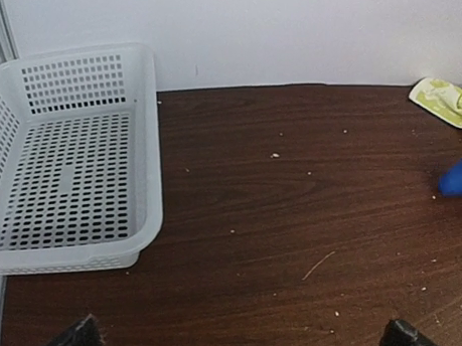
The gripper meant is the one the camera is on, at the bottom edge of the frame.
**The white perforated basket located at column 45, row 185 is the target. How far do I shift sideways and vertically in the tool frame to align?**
Move the gripper 26.1 cm left and 10.1 cm down.

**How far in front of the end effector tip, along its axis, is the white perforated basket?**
29.4 cm more.

